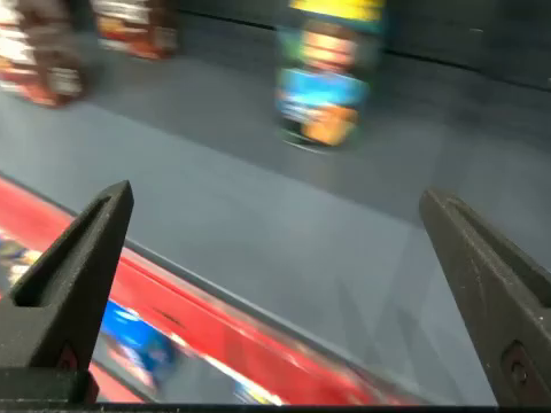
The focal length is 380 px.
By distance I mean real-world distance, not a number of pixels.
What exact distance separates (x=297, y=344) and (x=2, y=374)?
20.2 cm

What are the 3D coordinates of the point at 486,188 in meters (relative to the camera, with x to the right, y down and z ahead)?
(0.187, -0.016, 0.348)

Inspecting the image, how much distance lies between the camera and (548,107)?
14.86 inches

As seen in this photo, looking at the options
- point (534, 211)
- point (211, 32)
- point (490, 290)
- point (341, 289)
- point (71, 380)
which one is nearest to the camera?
point (71, 380)

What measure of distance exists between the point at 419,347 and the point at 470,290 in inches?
6.11

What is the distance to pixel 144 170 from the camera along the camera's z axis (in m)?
0.34

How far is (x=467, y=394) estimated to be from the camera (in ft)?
0.72

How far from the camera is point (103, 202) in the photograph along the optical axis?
0.11m

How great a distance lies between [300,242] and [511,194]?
0.20 m

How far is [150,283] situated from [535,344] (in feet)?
0.82

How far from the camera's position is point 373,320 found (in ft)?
0.81

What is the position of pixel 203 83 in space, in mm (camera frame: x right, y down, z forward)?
(-90, -155, 471)

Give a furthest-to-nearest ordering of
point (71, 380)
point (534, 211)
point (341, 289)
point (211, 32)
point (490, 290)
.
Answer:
1. point (211, 32)
2. point (534, 211)
3. point (341, 289)
4. point (490, 290)
5. point (71, 380)

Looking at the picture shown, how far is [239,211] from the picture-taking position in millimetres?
310

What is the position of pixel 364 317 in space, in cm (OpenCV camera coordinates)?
(5.7, 7.1, 24.8)

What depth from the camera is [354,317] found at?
9.76 inches

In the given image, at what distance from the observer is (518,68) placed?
37.0 cm

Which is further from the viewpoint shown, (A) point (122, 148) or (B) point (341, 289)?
(A) point (122, 148)

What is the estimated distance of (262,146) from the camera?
0.38 m

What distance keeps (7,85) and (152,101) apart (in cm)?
16.6

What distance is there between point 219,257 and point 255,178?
9.4cm

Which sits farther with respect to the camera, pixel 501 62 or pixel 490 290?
pixel 501 62

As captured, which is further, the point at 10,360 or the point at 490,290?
the point at 490,290
